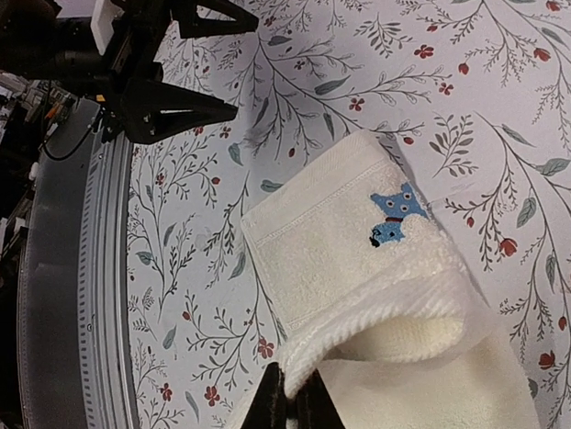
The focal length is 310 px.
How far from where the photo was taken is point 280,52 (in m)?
0.313

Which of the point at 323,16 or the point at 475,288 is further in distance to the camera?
the point at 323,16

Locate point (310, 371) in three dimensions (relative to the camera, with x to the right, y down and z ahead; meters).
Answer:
(0.007, 0.045, 0.082)

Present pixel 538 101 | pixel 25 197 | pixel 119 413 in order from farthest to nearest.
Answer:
pixel 25 197 > pixel 119 413 > pixel 538 101

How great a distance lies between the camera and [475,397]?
11.2cm

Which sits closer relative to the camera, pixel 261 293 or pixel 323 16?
pixel 261 293

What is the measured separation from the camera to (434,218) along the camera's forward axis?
0.192m

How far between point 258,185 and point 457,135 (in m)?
0.169

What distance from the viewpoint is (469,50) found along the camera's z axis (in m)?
0.205

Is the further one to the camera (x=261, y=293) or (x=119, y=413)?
(x=119, y=413)

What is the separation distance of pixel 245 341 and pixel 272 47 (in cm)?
30.4

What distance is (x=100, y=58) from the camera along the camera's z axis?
0.597 feet

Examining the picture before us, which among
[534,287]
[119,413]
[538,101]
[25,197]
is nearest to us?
[534,287]

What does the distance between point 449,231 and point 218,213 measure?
0.648 ft

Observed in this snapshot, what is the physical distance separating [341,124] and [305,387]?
214 millimetres

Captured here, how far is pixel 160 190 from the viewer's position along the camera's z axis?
1.133 feet

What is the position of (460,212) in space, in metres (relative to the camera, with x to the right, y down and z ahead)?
(0.114, -0.001, 0.183)

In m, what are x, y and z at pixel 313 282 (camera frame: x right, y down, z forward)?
(0.020, 0.048, 0.216)

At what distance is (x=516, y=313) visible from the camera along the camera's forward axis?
0.148 m

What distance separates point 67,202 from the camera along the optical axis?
50.3 cm

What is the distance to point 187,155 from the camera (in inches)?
13.25

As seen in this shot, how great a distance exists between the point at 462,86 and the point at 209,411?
34.0 cm

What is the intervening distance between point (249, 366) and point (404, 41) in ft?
1.010
